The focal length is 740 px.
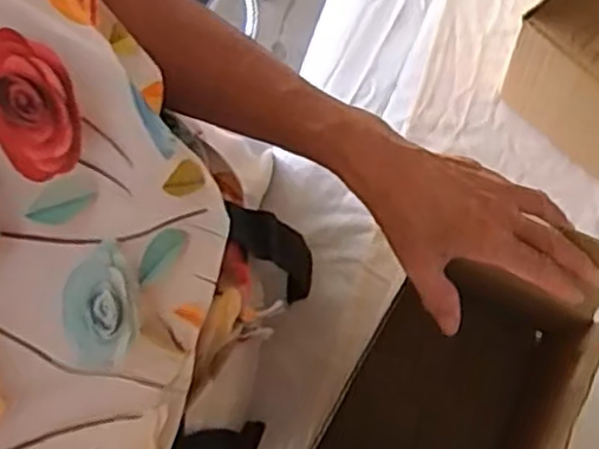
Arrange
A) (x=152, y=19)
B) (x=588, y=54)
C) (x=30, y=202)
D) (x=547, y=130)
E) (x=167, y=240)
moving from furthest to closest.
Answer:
(x=547, y=130) > (x=588, y=54) > (x=152, y=19) > (x=167, y=240) > (x=30, y=202)

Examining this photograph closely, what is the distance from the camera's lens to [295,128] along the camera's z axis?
395mm

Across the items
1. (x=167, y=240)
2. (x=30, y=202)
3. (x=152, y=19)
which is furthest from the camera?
(x=152, y=19)

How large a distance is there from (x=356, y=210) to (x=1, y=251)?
45.8 centimetres

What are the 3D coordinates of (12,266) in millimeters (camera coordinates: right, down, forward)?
(-86, 11, 248)

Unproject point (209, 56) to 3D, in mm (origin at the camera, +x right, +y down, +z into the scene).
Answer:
(-46, -88, 391)

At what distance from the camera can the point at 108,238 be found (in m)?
0.288

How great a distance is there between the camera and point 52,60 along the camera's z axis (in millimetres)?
276

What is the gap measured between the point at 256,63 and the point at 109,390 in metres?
0.191

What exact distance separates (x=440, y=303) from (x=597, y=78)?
0.709 feet

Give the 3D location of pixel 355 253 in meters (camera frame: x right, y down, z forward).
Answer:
(0.051, 0.025, 0.670)

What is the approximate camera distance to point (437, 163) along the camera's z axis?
1.360ft

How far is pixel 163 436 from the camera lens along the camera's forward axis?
12.88 inches

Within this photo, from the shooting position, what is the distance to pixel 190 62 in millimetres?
390

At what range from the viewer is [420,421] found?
2.165 feet

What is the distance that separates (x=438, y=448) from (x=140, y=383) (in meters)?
0.420

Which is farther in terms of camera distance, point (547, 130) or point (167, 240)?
point (547, 130)

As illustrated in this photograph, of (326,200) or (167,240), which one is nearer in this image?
(167,240)

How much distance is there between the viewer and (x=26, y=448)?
0.248 m

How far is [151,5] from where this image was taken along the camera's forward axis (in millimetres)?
391

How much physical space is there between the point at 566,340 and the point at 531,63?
23.8 centimetres

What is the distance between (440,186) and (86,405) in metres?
0.214

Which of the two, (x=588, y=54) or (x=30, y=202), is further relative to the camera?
(x=588, y=54)
